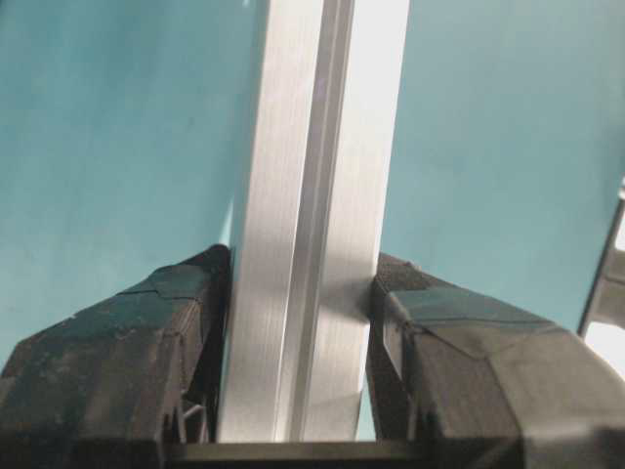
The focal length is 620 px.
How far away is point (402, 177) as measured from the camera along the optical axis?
18.89 inches

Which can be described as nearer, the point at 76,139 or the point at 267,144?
the point at 267,144

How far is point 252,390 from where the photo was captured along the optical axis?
12.6 centimetres

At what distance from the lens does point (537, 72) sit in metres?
0.497

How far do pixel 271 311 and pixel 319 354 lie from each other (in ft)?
0.044

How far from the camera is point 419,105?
0.478m

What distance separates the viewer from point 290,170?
0.124m

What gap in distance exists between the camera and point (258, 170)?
123mm

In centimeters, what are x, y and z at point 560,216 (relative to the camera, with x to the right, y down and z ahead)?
(21.3, -1.2, 51.0)

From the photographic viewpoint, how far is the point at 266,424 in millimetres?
128

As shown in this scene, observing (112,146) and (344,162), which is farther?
(112,146)

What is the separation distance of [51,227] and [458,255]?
1.011ft

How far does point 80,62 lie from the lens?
0.431m

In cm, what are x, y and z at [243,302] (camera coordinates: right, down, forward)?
(-1.2, 1.4, 12.5)

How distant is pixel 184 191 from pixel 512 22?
0.288 m

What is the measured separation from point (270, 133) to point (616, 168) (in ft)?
1.561

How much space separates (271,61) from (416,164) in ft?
1.222

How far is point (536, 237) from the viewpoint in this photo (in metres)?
0.507

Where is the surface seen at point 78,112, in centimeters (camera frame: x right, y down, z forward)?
(-15.6, -8.2, 43.4)

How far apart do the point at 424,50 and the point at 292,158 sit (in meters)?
0.385

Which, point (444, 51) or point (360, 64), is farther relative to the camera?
point (444, 51)
